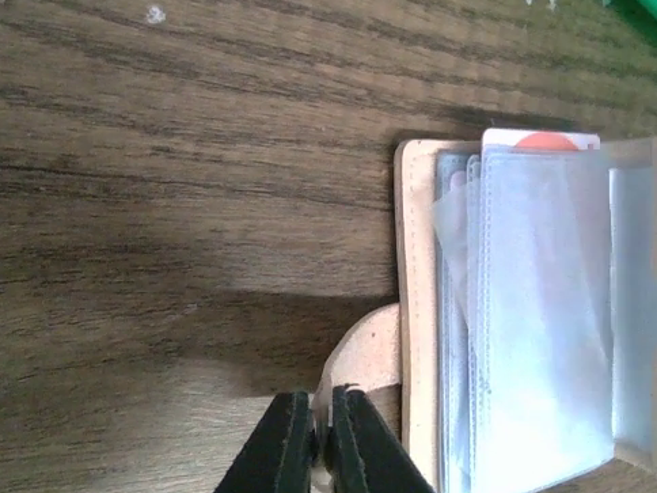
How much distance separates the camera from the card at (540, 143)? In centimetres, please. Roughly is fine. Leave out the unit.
14

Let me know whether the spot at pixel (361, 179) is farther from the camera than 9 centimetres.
yes

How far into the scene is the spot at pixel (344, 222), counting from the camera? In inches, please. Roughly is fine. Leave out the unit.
5

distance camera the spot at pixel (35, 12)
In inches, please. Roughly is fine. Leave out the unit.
4

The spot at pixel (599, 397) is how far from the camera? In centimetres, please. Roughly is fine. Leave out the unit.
15

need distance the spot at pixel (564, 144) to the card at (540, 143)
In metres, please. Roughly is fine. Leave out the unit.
0.01

